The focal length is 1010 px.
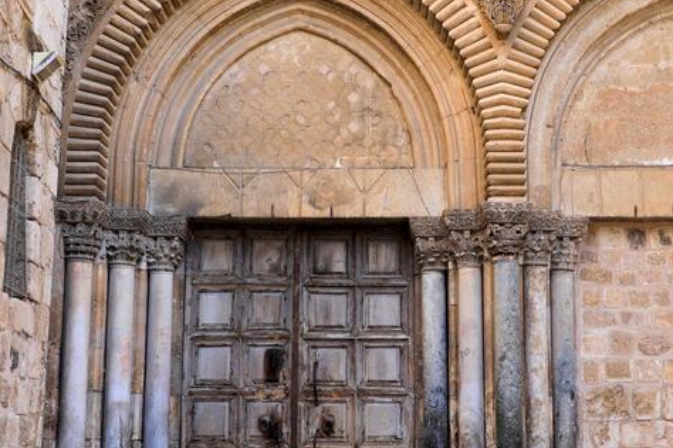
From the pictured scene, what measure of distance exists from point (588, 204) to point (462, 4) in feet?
6.87

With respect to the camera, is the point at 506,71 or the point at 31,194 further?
the point at 506,71

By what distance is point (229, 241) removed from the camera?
930 cm

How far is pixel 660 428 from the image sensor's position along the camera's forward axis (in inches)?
343

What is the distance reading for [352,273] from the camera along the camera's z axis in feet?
30.2

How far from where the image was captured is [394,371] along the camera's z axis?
9.00 metres

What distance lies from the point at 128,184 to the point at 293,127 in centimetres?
156

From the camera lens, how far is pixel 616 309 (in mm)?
8930

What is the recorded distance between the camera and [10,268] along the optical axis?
22.1ft

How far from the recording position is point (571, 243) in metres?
8.82

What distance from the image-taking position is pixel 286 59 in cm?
946

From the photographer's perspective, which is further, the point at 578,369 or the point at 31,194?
the point at 578,369

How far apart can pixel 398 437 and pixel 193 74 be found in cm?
377

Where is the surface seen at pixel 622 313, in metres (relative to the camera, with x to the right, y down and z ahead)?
(2.58, 0.81, 8.92)

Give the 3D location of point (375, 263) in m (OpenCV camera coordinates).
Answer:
(0.36, 0.37, 9.23)

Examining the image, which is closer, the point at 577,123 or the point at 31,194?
the point at 31,194

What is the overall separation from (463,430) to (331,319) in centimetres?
159

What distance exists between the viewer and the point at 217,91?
371 inches

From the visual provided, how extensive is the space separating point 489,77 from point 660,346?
112 inches

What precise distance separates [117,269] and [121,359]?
76 centimetres

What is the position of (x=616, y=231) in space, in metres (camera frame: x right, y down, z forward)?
(2.57, 0.06, 9.09)
